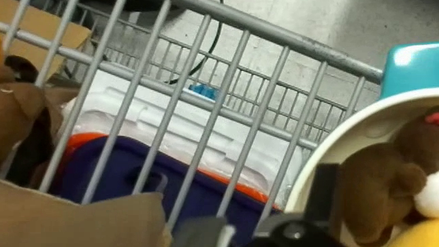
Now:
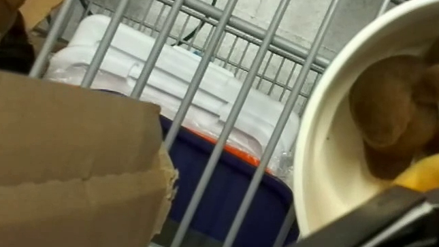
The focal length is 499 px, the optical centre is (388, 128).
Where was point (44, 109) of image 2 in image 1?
[61, 233]
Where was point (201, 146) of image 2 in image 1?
[209, 184]
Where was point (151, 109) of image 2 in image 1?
[155, 199]
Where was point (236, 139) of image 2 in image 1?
[244, 175]
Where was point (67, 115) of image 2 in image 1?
[81, 232]
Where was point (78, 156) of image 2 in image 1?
out of view
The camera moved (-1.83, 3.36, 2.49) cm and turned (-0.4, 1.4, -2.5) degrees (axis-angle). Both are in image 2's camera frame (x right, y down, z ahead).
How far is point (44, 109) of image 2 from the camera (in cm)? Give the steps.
Match in image 1: (61, 233)
Lens distortion: small
With the camera's turn undone = (61, 233) rotated by (0.4, -1.4, 2.5) degrees = (39, 216)
Parallax in y = 216 − 109 = 107 px
Pixels from centre = 216 − 128 = 88 px
Depth = (focal length × move down − pixels from centre × move ahead) / parallax = (499 × 3.36 − 88 × 2.49) / 107 = (1676.64 − 219.12) / 107 = 1457.52 / 107 = 13.6 cm
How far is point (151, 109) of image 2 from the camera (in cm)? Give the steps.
Match in image 1: (155, 199)
Lens distortion: small
With the camera's turn undone = (155, 199) rotated by (0.4, -1.4, 2.5) degrees = (137, 186)
Parallax in y = 186 − 109 = 77 px
Pixels from centre = 186 − 128 = 58 px
Depth = (focal length × move down − pixels from centre × move ahead) / parallax = (499 × 3.36 − 58 × 2.49) / 77 = (1676.64 − 144.42) / 77 = 1532.22 / 77 = 19.9 cm
